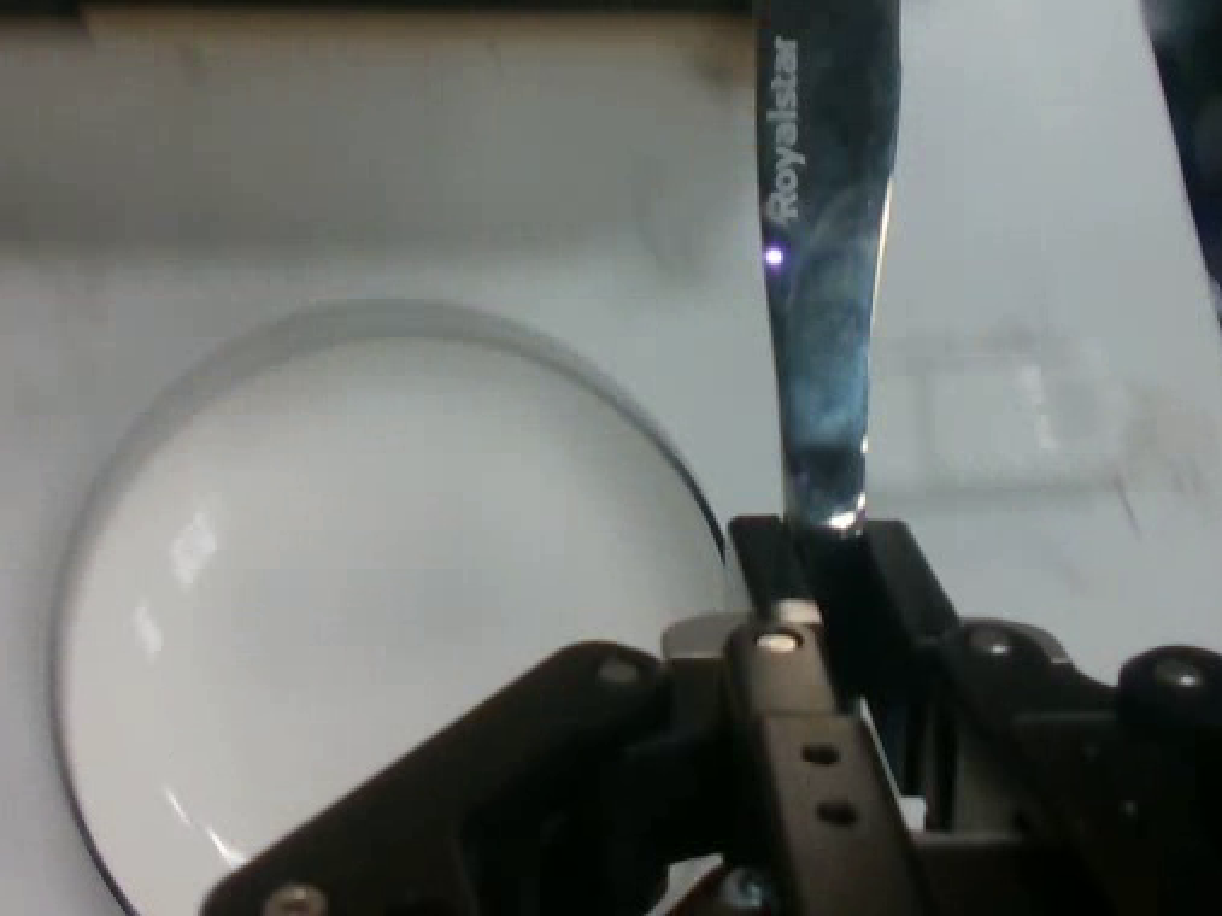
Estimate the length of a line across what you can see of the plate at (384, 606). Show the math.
Actual size ≈ 17.4 cm
Opposite edges: (53, 719), (624, 397)
Apparent size = √((624 − 53)² + (719 − 397)²) = 656 px
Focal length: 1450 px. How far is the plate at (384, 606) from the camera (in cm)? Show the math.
Distance = focal length × actual size ÷ apparent size = 1450 × 17.4 ÷ 656 = 38.5 cm
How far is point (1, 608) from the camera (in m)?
0.402
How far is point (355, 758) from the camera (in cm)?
39.3
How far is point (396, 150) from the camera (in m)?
0.426
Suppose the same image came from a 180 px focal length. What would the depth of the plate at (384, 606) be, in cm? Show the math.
Distance = focal length × actual size ÷ apparent size = 180 × 17.4 ÷ 656 = 4.8 cm
